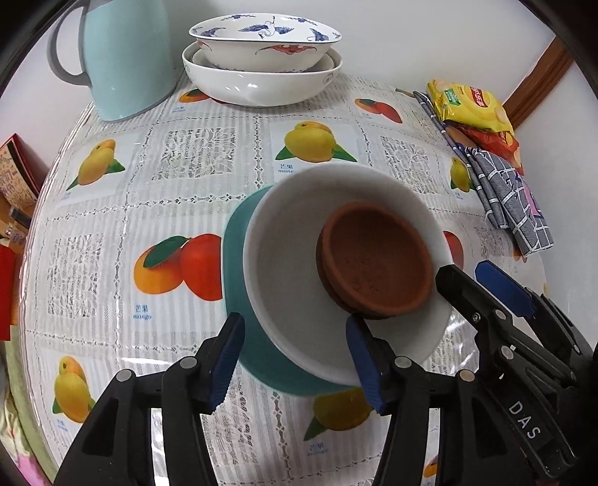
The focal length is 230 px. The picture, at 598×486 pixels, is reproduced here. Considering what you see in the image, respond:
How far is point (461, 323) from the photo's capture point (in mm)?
195

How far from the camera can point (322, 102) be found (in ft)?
0.84

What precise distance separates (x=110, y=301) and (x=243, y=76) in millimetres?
228

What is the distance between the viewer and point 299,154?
208 mm

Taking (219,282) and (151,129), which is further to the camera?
(151,129)

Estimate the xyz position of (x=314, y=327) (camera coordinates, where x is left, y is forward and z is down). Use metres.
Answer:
(-0.009, 0.109, 0.033)

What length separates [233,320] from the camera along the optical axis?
0.10 meters

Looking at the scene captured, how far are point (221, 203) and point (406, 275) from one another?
15.0 cm

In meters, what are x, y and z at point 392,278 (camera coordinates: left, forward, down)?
(-0.056, 0.123, 0.011)

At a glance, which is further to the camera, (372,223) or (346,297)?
(372,223)

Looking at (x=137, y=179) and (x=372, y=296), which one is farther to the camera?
(x=137, y=179)

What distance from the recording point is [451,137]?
300mm

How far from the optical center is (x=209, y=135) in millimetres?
204

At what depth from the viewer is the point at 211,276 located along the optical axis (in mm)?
165

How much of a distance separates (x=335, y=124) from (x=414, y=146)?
12.0 cm

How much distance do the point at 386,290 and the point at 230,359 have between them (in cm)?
8.6

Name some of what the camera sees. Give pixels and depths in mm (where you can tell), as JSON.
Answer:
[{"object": "brown clay bowl", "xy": [376, 262], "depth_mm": 126}, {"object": "checked cloth", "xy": [512, 187]}, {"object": "pale blue jug", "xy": [123, 56]}, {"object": "white bowl", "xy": [288, 292], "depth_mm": 112}, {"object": "teal plate", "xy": [234, 254], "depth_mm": 130}]

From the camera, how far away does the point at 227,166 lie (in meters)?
0.19
